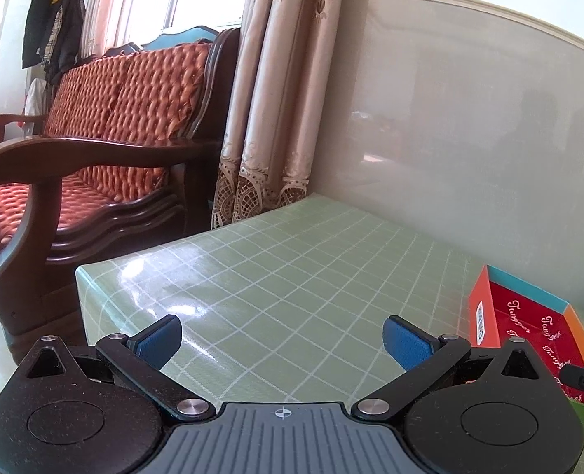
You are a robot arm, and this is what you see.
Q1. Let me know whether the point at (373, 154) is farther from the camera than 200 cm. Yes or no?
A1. No.

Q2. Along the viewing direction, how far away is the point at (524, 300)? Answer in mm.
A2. The camera is 342 mm from the point at (524, 300).

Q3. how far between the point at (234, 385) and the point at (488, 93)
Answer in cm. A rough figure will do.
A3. Around 65 cm, point to point.

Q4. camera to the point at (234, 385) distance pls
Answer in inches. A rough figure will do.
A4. Looks like 8 in.

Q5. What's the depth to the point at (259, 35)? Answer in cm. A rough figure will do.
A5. About 55 cm from the camera.

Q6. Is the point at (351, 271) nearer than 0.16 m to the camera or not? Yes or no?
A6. No.

